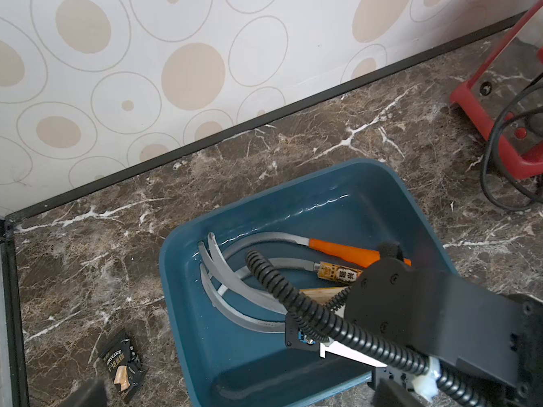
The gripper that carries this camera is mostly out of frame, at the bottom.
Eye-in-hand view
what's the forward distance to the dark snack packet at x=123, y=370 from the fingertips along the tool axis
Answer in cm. About 19.6 cm.
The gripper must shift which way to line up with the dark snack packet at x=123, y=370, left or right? Left.
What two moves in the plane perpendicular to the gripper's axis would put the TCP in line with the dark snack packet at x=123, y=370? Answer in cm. Left 16.2 cm, down 23.1 cm.
